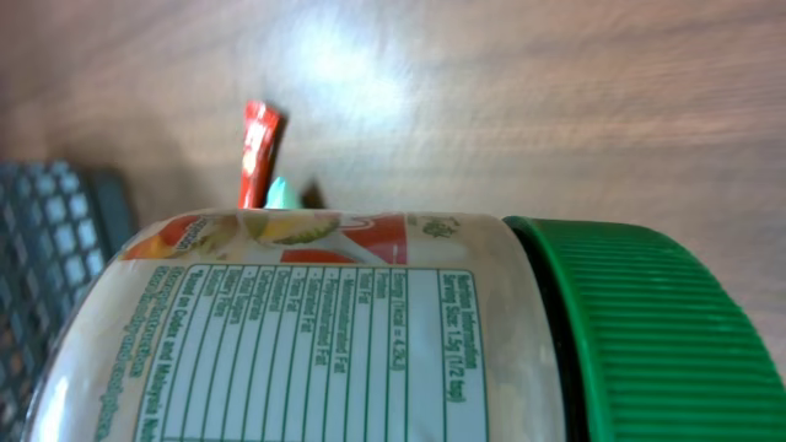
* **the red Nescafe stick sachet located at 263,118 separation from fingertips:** 28.4 centimeters
